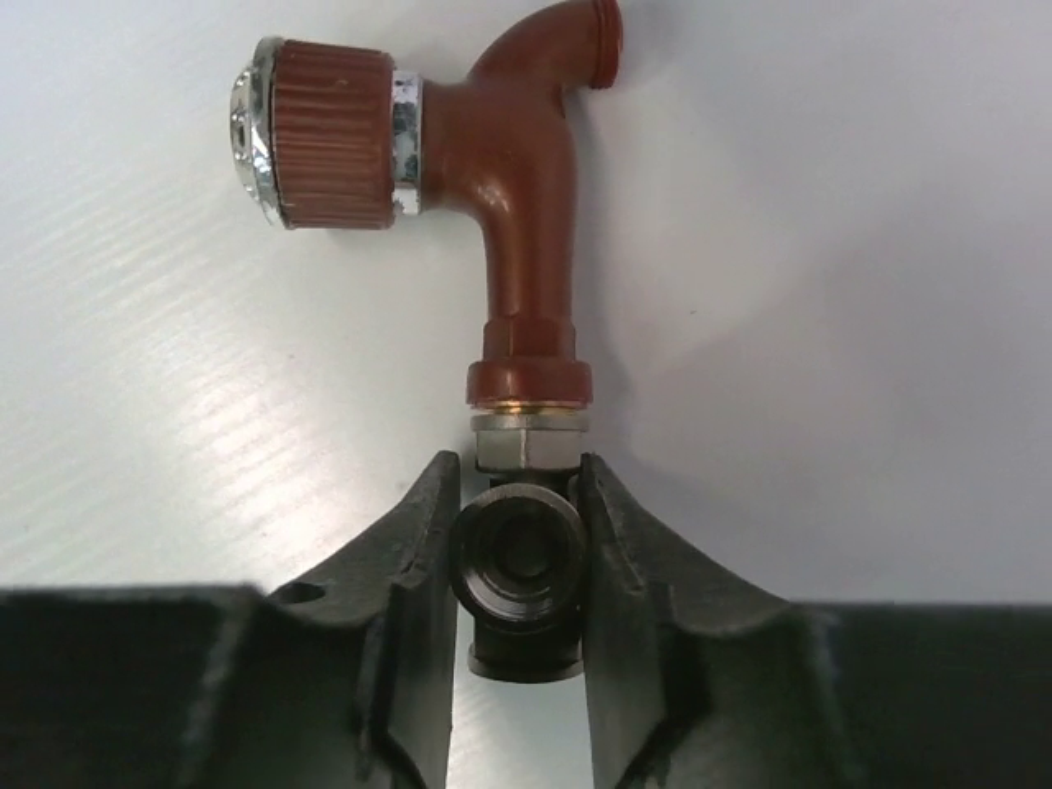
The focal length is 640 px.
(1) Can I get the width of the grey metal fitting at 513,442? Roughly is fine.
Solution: 11 millimetres
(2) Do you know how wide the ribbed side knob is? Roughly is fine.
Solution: 23 millimetres
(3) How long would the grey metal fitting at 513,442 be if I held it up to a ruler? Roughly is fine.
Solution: 22 millimetres
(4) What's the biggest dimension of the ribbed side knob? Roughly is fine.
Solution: 36 millimetres
